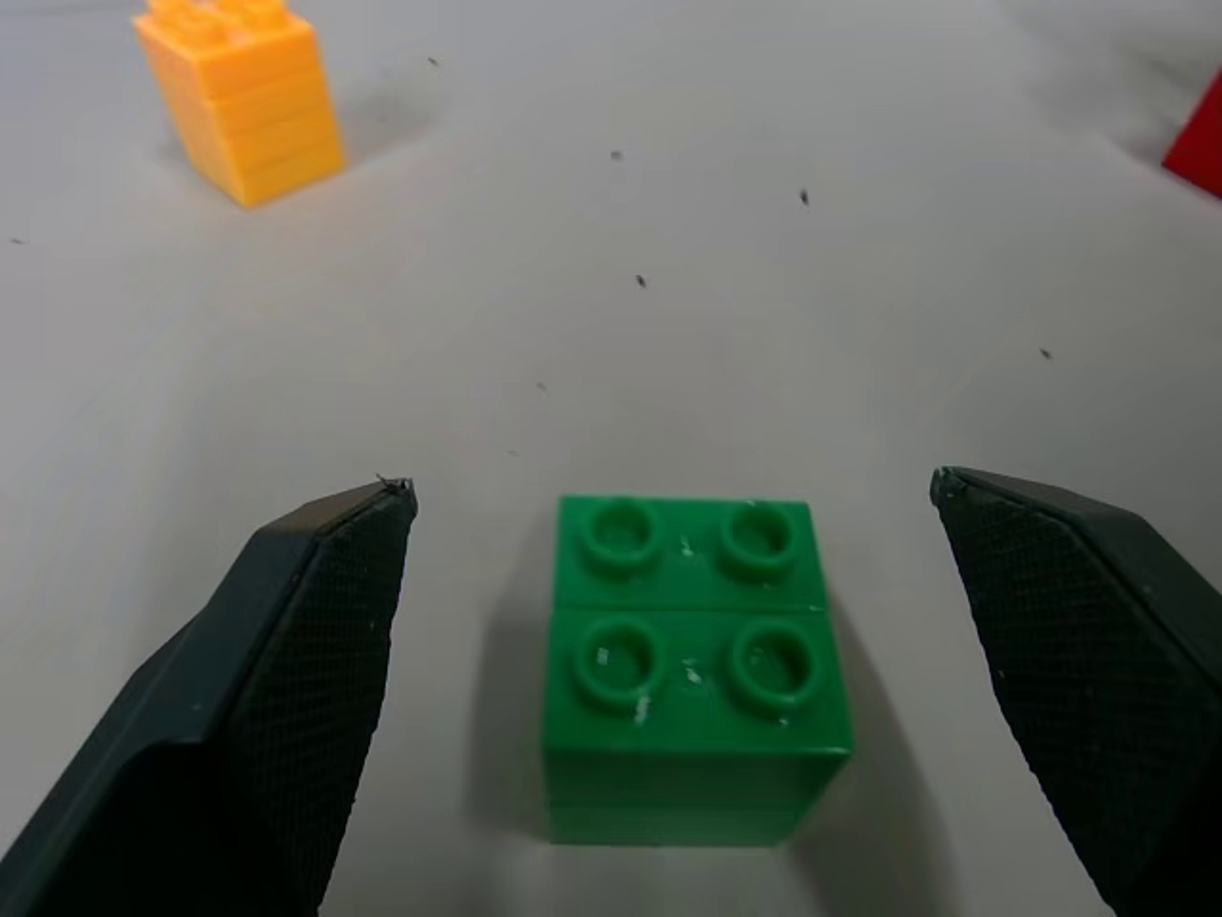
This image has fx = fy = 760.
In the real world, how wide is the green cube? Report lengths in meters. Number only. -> 0.032
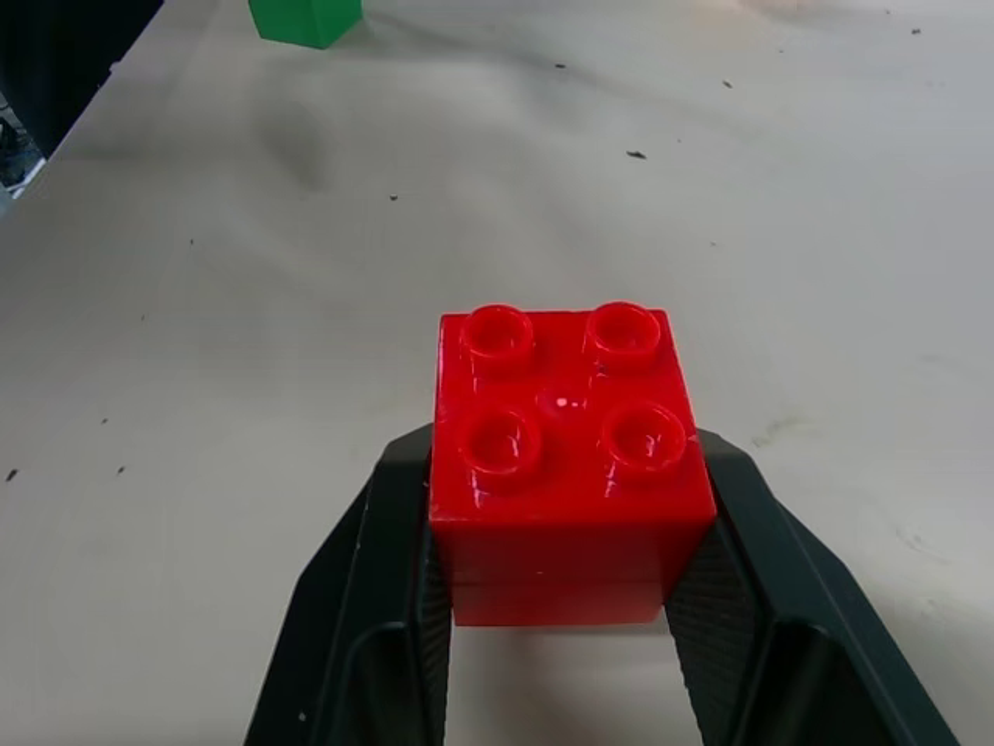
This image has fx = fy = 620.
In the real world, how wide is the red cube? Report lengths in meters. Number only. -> 0.031
